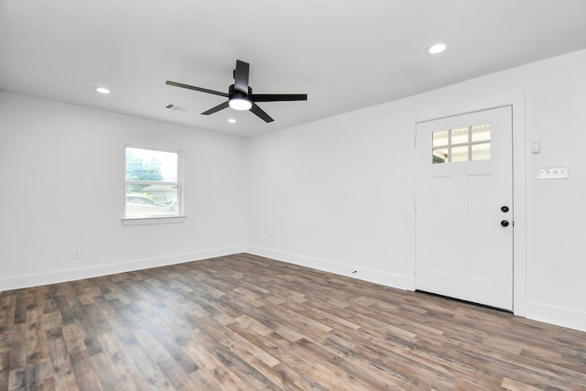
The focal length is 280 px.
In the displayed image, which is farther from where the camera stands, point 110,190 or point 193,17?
point 110,190

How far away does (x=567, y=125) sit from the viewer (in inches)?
104

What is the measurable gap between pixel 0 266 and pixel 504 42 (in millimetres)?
6195

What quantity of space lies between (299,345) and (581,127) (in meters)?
3.22

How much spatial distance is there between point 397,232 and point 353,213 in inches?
29.0

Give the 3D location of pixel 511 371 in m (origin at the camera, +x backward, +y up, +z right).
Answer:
(-1.95, -1.24, 1.53)

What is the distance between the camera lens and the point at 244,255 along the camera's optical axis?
19.1ft

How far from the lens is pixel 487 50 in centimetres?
255

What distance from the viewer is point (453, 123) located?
3.34 metres

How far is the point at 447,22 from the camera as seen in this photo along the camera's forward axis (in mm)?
2146

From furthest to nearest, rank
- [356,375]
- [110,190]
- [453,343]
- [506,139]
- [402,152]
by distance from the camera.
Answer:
[110,190] → [402,152] → [506,139] → [453,343] → [356,375]

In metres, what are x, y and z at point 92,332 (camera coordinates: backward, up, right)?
(-2.50, -1.24, -1.81)

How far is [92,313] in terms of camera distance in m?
2.91

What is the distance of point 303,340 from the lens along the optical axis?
2381mm

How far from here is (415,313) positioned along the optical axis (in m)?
2.92

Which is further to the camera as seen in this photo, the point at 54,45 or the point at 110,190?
the point at 110,190

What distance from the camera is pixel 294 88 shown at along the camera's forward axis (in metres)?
3.44

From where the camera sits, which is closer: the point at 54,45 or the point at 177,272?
the point at 54,45

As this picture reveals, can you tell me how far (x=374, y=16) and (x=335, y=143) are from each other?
8.31 feet

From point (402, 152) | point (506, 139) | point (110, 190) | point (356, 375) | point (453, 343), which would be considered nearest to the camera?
point (356, 375)

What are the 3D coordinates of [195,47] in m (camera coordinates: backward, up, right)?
(-2.50, 1.34, -0.88)

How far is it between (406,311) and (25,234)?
16.3ft

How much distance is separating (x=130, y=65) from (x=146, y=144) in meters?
2.22
